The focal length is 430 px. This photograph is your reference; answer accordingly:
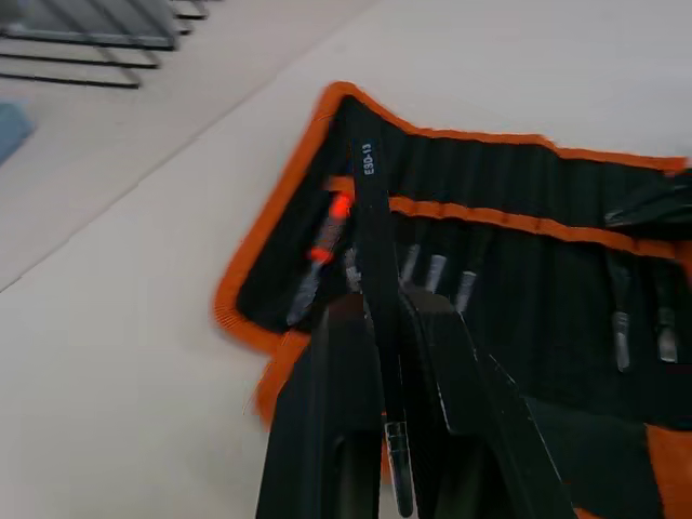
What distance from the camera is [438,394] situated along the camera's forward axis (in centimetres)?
6.2

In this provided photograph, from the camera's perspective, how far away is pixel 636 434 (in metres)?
0.154

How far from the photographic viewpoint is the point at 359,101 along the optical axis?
0.267 m

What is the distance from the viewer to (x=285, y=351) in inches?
6.49

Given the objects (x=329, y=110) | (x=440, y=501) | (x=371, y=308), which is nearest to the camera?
(x=440, y=501)

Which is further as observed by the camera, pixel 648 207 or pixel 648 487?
pixel 648 207

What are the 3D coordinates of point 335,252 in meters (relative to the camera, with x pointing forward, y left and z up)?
(0.209, 0.005, 0.003)

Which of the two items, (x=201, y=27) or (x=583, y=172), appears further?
(x=201, y=27)

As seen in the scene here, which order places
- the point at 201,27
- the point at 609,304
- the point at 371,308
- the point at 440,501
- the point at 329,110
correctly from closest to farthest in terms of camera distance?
the point at 440,501
the point at 371,308
the point at 609,304
the point at 329,110
the point at 201,27

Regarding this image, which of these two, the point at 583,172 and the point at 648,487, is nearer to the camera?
the point at 648,487

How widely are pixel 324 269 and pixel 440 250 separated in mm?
56

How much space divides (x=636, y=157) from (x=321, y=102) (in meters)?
0.182

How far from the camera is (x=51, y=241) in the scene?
24.5 cm

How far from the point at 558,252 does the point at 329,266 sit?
110 mm

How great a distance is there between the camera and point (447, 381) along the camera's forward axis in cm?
6.3

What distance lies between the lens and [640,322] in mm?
180

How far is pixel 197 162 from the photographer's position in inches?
10.82

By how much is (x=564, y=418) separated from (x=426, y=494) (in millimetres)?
118

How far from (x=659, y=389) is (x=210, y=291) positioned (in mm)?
196

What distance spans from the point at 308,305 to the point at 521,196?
0.124 metres

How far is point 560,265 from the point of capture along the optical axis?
0.198 metres

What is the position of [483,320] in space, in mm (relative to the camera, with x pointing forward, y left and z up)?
(185, -60, -27)

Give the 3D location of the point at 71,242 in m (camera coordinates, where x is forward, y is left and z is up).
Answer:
(0.242, 0.157, 0.009)
